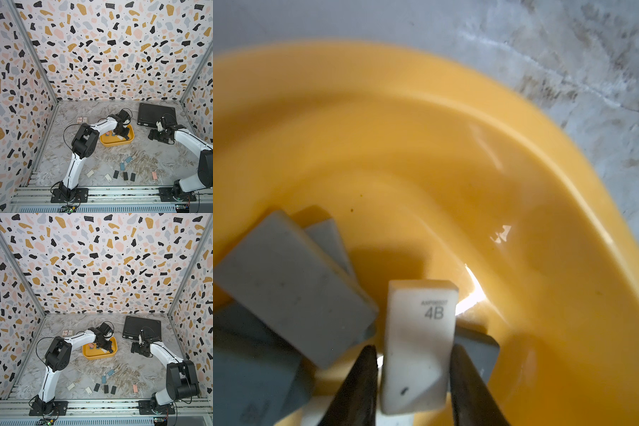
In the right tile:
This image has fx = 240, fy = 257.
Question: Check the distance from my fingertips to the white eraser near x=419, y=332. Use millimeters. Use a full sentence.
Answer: The separation between the fingertips and the white eraser near x=419, y=332 measures 19 mm.

